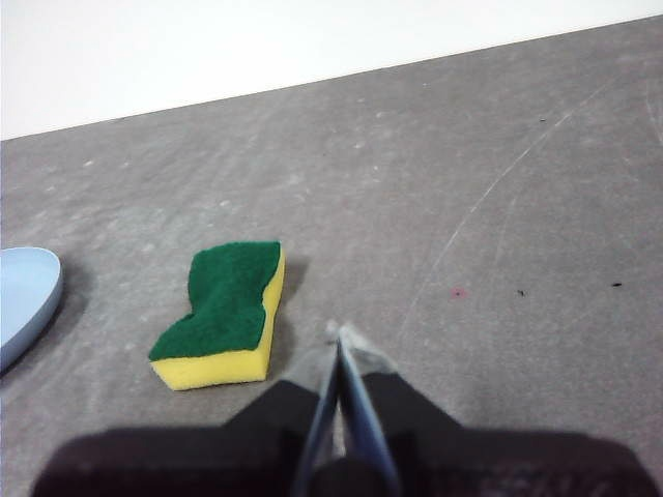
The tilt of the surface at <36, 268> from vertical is 48 deg.
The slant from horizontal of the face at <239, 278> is 20 deg.
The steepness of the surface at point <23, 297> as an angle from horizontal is 2 deg.
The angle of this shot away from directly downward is 55 deg.
